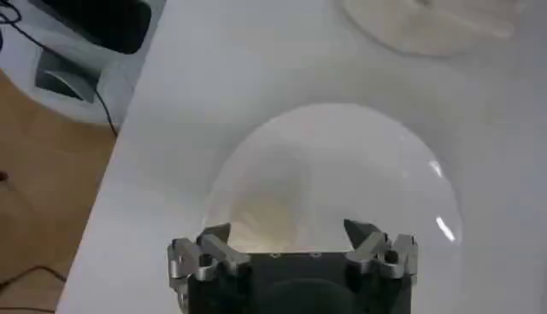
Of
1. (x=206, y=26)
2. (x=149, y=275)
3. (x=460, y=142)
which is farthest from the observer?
(x=460, y=142)

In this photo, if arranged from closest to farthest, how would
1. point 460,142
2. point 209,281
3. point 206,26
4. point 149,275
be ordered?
point 209,281, point 149,275, point 206,26, point 460,142

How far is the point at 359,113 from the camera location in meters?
0.33

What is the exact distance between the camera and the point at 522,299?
0.37 metres

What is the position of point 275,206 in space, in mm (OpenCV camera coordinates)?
(0, 54, 331)

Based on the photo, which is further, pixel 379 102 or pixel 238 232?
pixel 379 102

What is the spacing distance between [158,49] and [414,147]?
13.16 inches

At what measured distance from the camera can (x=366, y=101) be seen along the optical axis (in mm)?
363

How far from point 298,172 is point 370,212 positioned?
104 mm

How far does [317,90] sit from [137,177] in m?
0.24

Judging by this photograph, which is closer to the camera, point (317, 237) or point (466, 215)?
point (317, 237)

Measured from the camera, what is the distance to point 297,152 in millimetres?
335

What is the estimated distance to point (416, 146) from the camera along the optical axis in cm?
33.9

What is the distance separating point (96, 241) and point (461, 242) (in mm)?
434

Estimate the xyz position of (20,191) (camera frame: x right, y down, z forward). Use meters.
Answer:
(-0.906, 0.108, 0.976)

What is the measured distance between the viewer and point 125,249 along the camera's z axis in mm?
310

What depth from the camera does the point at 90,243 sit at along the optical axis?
12.04 inches

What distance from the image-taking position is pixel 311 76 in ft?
1.17

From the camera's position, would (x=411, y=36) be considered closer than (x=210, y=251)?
No

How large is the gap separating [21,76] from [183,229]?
2.749 feet

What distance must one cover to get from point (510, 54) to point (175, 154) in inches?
19.10

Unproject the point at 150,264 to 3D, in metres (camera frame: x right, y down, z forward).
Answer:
(-0.140, 0.116, 0.312)

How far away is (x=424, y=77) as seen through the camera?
0.38 m
